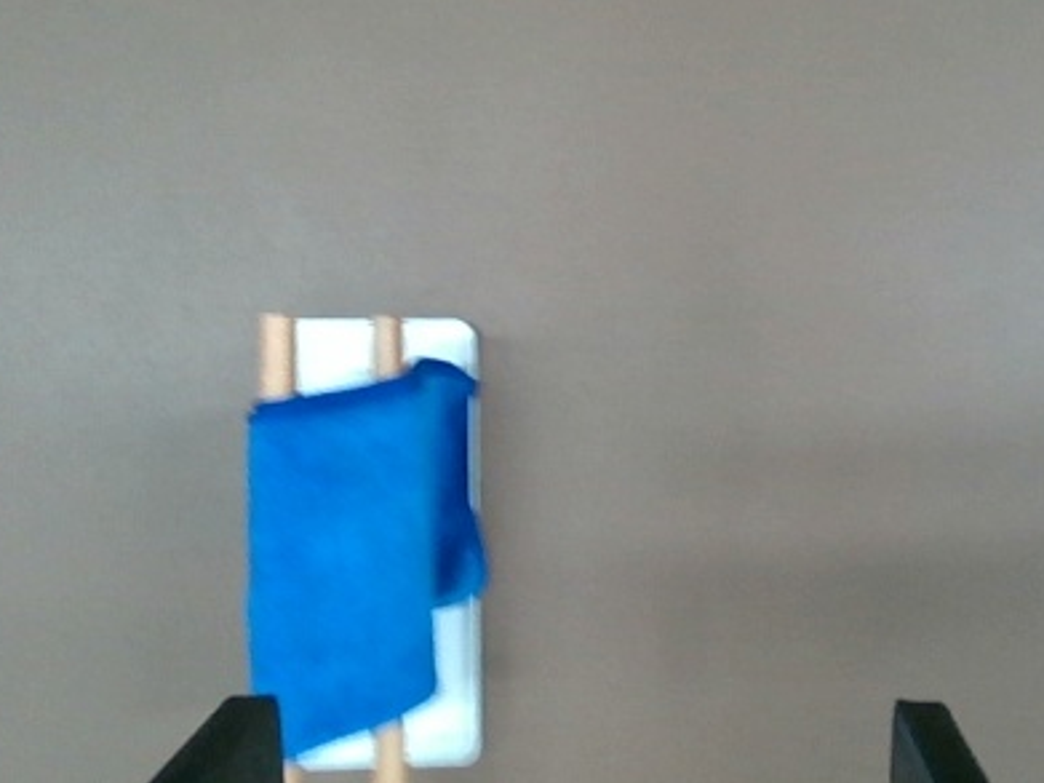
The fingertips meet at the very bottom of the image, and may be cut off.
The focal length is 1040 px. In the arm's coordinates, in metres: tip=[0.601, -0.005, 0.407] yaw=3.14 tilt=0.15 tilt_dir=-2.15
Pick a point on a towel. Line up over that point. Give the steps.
Towel: pixel (367, 541)
Going straight down, the gripper lands at: (575, 515)
Error right in the image ≈ -0.089 m
Error up in the image ≈ 0.003 m
Image right, in the arm's axes = (cos(yaw), sin(yaw)) = (cos(3.14), sin(3.14)) = (-1.000, 0.002)
Image up, in the arm's axes = (-sin(yaw), cos(yaw)) = (-0.002, -1.000)
Move = error right × image right + error up × image up = -0.089 × (-1.000, 0.002) + 0.003 × (-0.002, -1.000) = (0.089, -0.003) m
New position = tip + move = (0.601, -0.005) + (0.089, -0.003) = (0.690, -0.008) m
Length of the move = √(0.089² + (-0.003)²) = 0.089 m
Lined up to begin with (within 0.02 m)? 0.089 ≥ 0.02, so no
